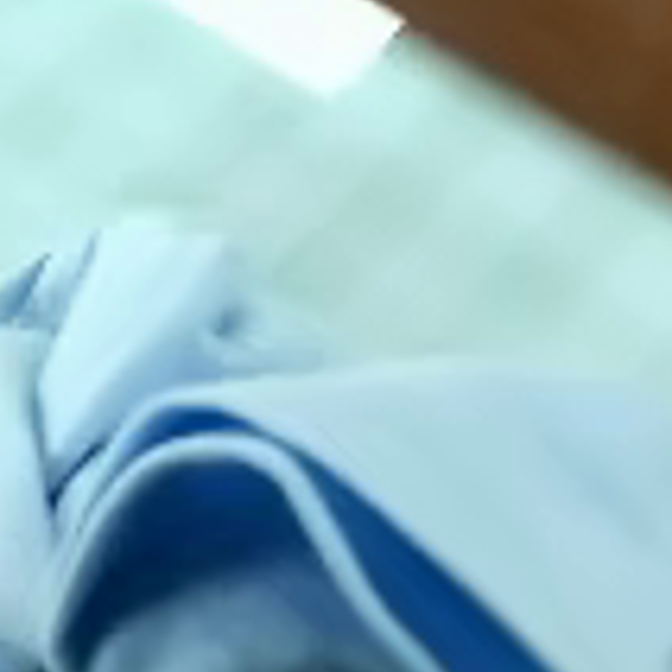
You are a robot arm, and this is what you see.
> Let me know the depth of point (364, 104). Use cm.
72.2 centimetres
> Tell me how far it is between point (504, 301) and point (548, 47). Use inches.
5.7 inches
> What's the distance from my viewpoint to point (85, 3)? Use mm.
751 millimetres
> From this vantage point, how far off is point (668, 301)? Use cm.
67.9 centimetres
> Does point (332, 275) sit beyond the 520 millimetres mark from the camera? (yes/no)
Yes
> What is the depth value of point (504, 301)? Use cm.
67.7 centimetres
